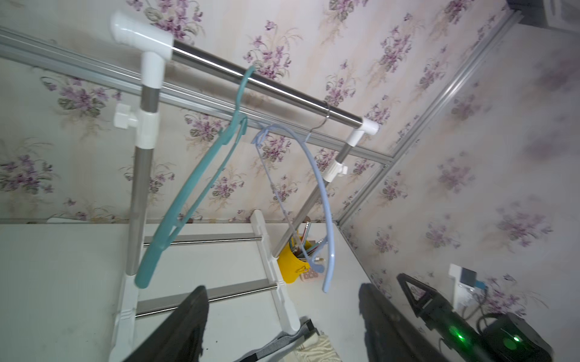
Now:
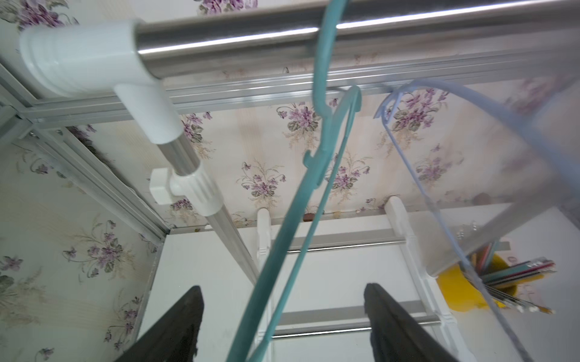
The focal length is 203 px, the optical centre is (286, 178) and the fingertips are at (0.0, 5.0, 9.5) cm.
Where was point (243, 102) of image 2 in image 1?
[163, 97]
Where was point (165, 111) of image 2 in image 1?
[162, 73]
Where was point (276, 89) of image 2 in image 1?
[191, 98]
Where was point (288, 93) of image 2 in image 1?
[198, 104]
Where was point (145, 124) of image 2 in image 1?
[150, 74]
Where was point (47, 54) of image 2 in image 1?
[128, 26]
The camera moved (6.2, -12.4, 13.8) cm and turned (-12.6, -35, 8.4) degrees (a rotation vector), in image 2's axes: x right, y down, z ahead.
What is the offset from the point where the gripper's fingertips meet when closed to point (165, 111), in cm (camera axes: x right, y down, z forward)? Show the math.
In image 1: (162, 73)
Lens distortion: small
Without the rotation = (162, 73) rotated by (12.6, 35, -8.4) degrees = (277, 44)
Shift in x = 277 - 165 = 112 px
Pixels from centre = 277 - 286 = -9 px
Depth = (focal length * move right - pixels from centre * move ahead) / shift = (203 * 6.2 - (-9) * 13.8) / 112 = (1258.6 - (-124.2)) / 112 = 1382.8 / 112 = 12.3 cm
Right of the camera ~ -7.3 cm
Down from the camera ~ -3.8 cm
From the fingertips = (right, down, depth) - fingertips = (-7.3, -3.8, 12.3) - (0.0, 5.0, 9.5) = (-7.3, -8.8, 2.8) cm
If I closed now, would that point be between the fingertips? no
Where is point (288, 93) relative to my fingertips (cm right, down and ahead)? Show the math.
In image 1: (198, 104)
Lens distortion: small
Without the rotation = (198, 104) rotated by (12.6, 35, -8.4) degrees = (312, 62)
Shift in y = 62 - 93 = -31 px
Pixels from centre = 62 - 178 = -116 px
Depth = (focal length * move down - pixels from centre * move ahead) / shift = (203 * (-12.4) - (-116) * 13.8) / (-31) = (-2517.2 - (-1600.8)) / (-31) = -916.4 / (-31) = 29.6 cm
Right of the camera ~ 0.3 cm
Down from the camera ~ -11.6 cm
From the fingertips = (right, down, depth) - fingertips = (0.3, -11.6, 29.6) - (0.0, 5.0, 9.5) = (0.3, -16.6, 20.1) cm
If I closed now, would that point be between the fingertips? no
